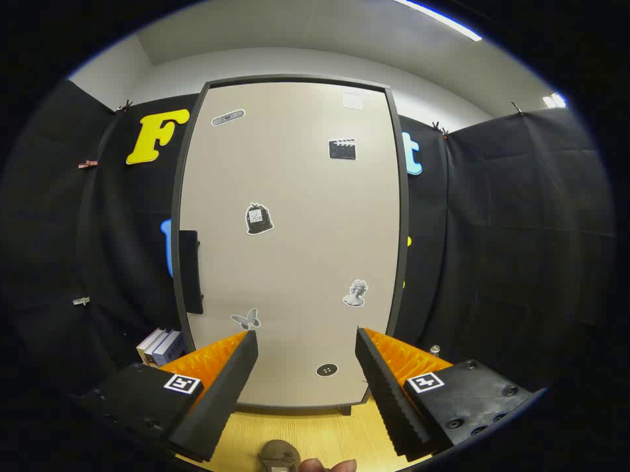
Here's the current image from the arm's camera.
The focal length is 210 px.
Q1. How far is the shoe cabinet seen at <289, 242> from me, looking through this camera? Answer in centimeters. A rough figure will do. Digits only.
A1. 34

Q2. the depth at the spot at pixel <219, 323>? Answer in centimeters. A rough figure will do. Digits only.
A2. 33

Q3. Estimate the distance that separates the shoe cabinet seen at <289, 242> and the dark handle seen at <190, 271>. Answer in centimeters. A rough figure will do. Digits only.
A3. 18

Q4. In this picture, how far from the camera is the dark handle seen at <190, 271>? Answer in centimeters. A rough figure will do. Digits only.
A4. 32

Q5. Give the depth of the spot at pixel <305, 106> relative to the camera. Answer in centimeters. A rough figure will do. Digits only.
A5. 34

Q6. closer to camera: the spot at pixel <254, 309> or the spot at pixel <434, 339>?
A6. spot at pixel <254, 309>

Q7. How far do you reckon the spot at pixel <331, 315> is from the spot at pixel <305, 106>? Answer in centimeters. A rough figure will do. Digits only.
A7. 44

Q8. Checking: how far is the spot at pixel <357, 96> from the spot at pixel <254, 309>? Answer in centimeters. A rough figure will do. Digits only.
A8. 51

